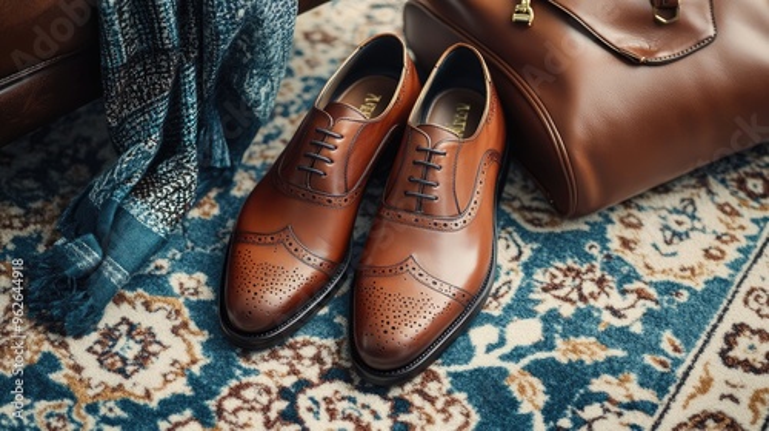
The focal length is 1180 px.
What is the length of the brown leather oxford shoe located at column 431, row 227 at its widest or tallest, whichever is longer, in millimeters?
Somewhere around 271 mm.
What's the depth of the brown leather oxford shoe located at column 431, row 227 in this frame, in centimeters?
It's roughly 93.0 cm from the lens.
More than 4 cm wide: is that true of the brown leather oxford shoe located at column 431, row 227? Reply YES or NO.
YES
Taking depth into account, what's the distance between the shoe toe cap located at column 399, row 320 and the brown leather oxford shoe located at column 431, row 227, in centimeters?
My estimate is 8.2 cm.
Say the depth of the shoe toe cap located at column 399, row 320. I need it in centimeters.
Depth: 89.7 cm.
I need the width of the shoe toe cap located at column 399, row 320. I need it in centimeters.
roughly 8.0 cm
